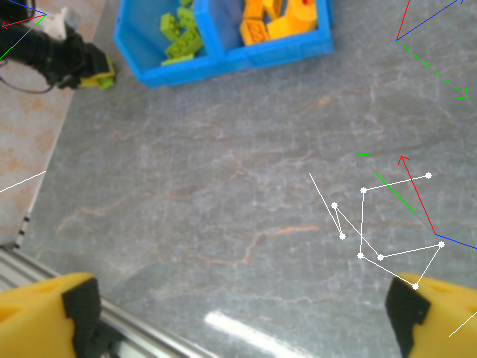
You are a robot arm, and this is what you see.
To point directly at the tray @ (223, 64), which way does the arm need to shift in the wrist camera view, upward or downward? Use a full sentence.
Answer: In the wrist camera frame, the gripper points at the tray @ (223, 64) by going up.
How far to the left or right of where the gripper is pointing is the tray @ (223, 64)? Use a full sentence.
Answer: The sideways correction needed to align the end effector with the tray @ (223, 64) is 0.026m left.
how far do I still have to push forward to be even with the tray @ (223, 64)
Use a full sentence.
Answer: To be level with the tray @ (223, 64), the gripper must still advance 0.375m.
